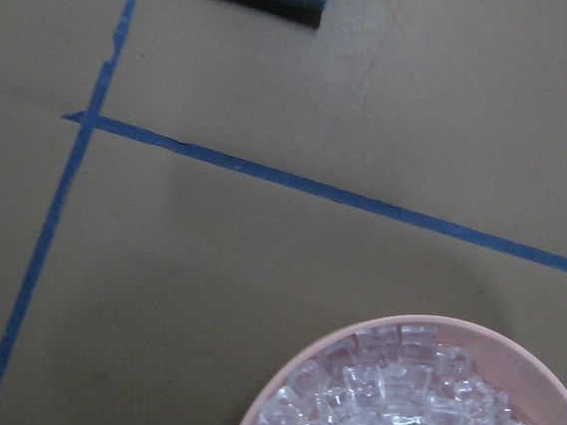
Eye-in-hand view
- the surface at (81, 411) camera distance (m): 0.322
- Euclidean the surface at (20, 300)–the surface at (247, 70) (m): 0.234
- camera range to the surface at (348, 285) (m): 0.338
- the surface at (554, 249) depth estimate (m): 0.349
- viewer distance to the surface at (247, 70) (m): 0.345
